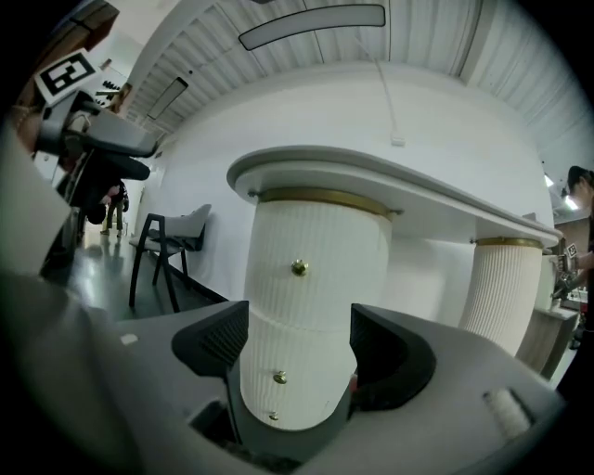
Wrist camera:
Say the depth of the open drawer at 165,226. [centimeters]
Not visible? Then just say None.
None
For this image, determine the depth of the small gold knob at 300,269. [centimeters]
Not visible? Then just say None.
20.8
